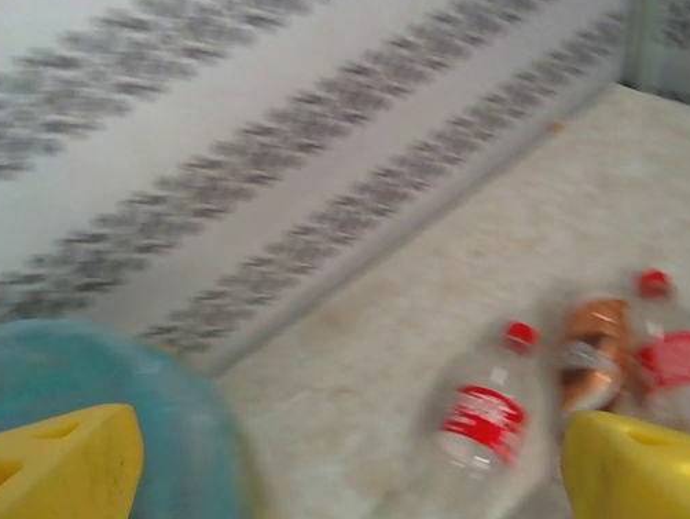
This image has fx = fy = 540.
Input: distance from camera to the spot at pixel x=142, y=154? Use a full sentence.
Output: Measured from the camera, the spot at pixel x=142, y=154 is 45.0 centimeters away.
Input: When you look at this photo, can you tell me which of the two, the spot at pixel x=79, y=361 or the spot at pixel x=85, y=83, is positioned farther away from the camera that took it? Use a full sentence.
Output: As for the spot at pixel x=79, y=361 and the spot at pixel x=85, y=83, the farther away is the spot at pixel x=85, y=83.
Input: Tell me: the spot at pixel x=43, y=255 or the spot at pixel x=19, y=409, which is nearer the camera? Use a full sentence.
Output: Depth-wise, of the spot at pixel x=43, y=255 and the spot at pixel x=19, y=409, the nearer is the spot at pixel x=19, y=409.
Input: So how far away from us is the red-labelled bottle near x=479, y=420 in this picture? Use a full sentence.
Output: The image puts the red-labelled bottle near x=479, y=420 at a depth of 43.2 centimeters.
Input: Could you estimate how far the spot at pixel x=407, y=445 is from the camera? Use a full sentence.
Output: The depth of the spot at pixel x=407, y=445 is 50.0 centimeters.
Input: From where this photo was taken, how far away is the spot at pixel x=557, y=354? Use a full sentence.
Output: From the lens, the spot at pixel x=557, y=354 is about 48.9 centimeters away.
